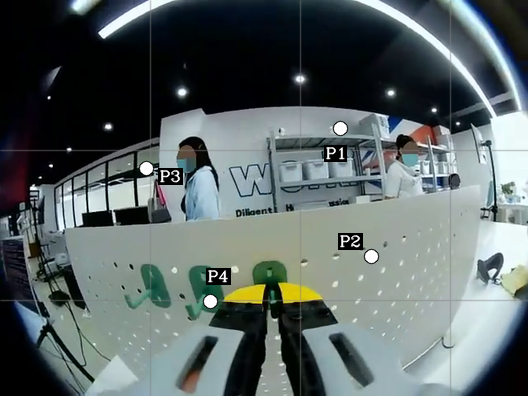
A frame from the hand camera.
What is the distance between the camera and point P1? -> 2.61 m.
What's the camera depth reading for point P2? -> 0.12 m.
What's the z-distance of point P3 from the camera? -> 2.87 m.
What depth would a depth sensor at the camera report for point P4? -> 0.12 m.
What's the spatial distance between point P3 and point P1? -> 3.77 m.
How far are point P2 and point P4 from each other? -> 0.14 m.
